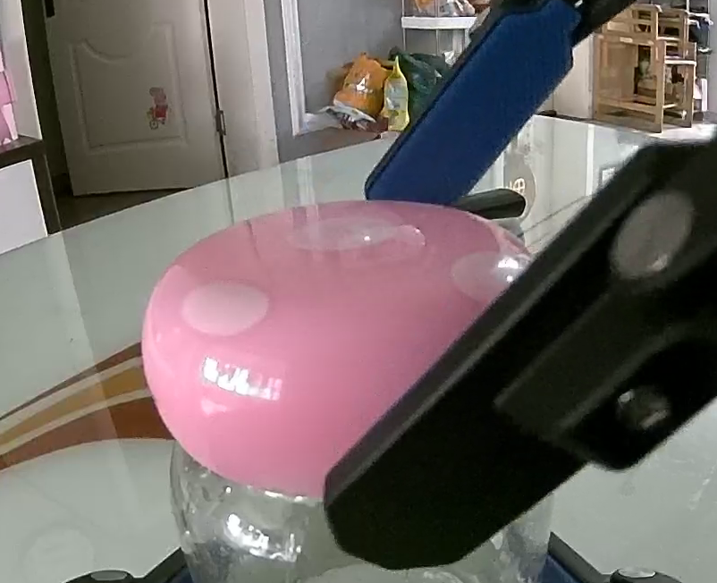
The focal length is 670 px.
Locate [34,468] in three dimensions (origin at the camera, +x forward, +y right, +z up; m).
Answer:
(0.376, -0.201, -0.104)

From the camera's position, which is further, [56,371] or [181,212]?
[181,212]

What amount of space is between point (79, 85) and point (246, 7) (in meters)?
1.068

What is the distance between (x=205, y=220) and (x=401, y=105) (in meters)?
2.564

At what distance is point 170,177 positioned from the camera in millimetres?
3412

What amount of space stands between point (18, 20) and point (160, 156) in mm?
1300

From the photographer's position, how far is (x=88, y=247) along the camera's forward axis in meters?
0.719

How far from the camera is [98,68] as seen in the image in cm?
314.5

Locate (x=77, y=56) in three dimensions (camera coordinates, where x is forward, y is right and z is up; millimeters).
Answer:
(3131, -1424, 1239)

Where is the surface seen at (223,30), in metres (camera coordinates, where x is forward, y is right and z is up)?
(2.909, -0.607, 1.203)

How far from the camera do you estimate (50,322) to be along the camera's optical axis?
56.2cm

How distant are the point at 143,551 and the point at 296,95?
9.405ft

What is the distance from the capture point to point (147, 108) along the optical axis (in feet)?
10.570

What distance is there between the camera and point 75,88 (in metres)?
3.233

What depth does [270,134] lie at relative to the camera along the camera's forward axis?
3064 mm

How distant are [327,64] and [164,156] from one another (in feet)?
3.137

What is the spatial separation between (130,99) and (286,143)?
0.880 metres

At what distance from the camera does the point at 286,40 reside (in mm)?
2847

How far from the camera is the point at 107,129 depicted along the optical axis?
3335 millimetres
